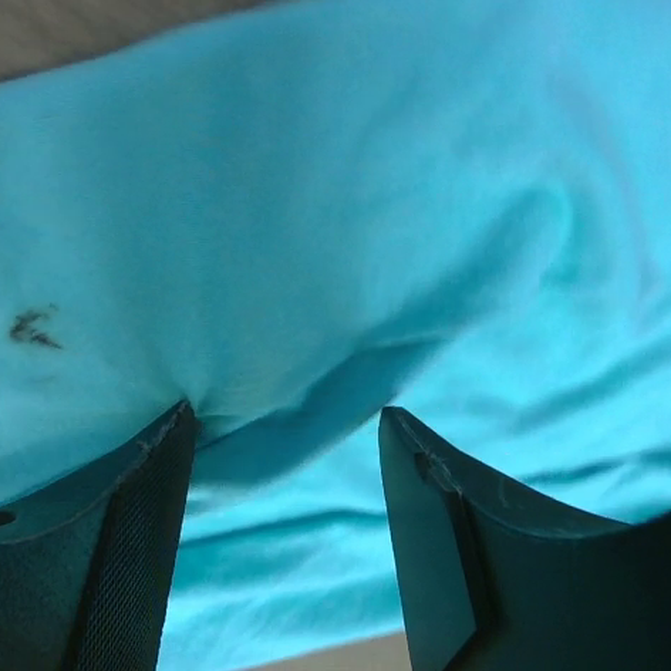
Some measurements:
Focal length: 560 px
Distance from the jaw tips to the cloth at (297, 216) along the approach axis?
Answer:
0.022 metres
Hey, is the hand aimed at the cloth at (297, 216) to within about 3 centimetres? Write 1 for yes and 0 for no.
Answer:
0
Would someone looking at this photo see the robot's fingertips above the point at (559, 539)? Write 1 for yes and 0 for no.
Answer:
1
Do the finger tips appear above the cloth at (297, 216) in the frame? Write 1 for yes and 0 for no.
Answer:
0
